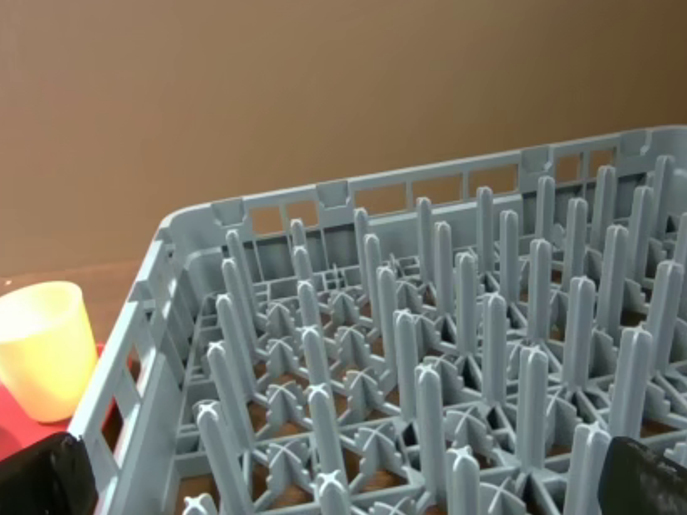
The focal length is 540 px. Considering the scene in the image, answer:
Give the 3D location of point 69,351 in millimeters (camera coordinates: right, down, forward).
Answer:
(-191, 66, 374)

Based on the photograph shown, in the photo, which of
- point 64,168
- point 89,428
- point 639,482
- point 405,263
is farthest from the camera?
point 64,168

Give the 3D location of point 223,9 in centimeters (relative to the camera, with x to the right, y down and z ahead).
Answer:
(-12.0, -24.7, 53.9)

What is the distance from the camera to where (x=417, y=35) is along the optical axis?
21.96 inches

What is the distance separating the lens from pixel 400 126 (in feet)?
1.96

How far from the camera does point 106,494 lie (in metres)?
0.25

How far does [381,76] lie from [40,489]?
548 mm

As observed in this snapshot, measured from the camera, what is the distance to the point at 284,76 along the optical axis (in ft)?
1.87

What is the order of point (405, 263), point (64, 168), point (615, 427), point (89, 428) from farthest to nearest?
point (64, 168) → point (405, 263) → point (615, 427) → point (89, 428)

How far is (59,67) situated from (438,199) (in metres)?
0.41

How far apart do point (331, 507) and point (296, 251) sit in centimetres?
29.3

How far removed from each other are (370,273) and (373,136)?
208 mm

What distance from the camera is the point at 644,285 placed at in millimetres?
429

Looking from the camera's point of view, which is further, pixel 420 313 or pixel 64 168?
pixel 64 168

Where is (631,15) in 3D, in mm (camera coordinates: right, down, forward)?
(297, -249, 559)

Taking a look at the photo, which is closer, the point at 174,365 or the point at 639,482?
the point at 639,482

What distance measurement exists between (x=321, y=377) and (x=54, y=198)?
42.3cm

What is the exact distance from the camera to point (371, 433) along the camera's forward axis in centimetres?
30.4

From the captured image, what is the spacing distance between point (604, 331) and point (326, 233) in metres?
0.24

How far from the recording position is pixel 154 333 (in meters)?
0.36

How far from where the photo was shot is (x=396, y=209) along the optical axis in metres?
0.52

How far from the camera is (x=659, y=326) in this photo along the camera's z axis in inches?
13.60
